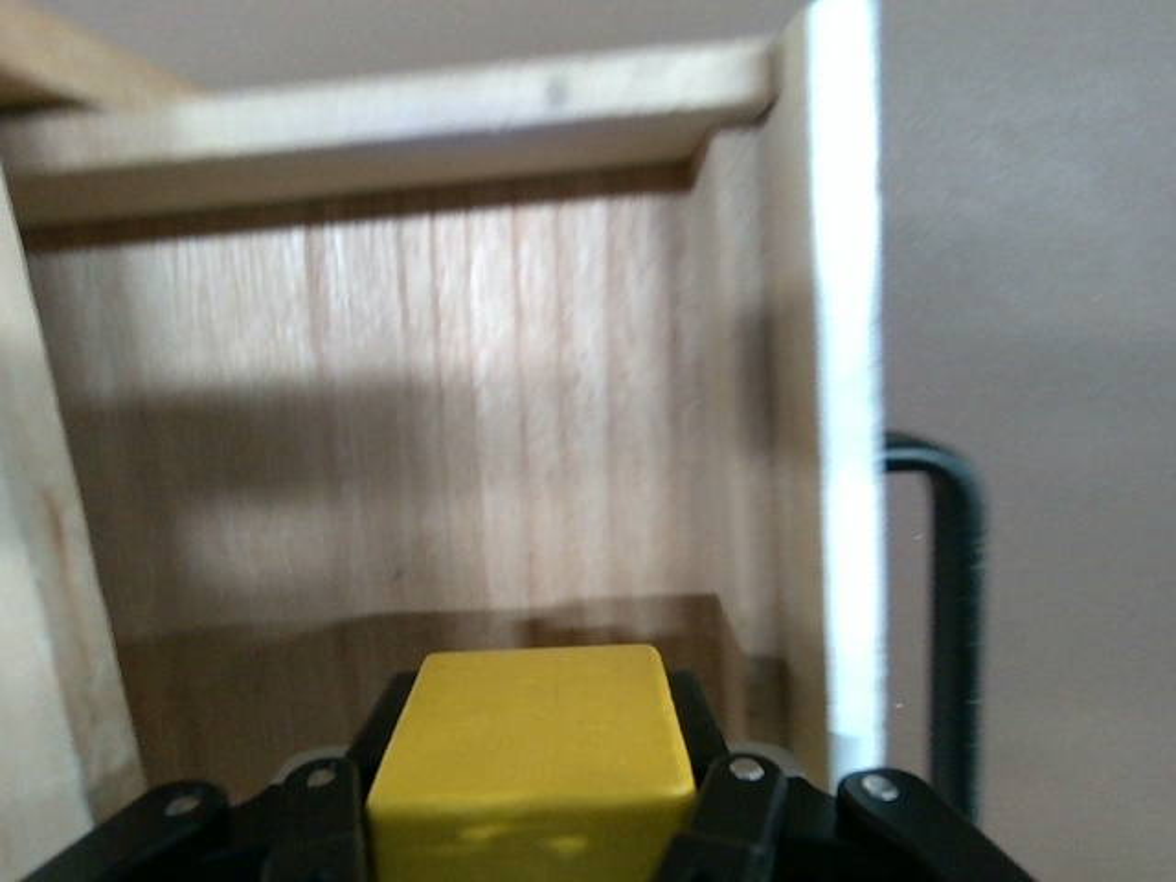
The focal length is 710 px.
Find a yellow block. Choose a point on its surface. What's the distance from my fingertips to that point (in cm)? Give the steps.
Where the fingertips would meet: at (545, 702), depth ≈ 16.4 cm
Yellow block: at (537, 763), depth ≈ 11.1 cm
Ahead = object depth − fingertip depth = 11.1 − 16.4 = -5.3 cm
Right of the fingertips ≈ 0.2 cm
Down from the fingertips ≈ -1.0 cm
Distance = √(ahead² + right² + down²) = √((-5.3)² + 0.2² + (-1.0)²) = 5.4 cm
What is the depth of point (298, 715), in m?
0.17
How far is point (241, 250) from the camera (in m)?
0.15
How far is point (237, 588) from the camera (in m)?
0.17
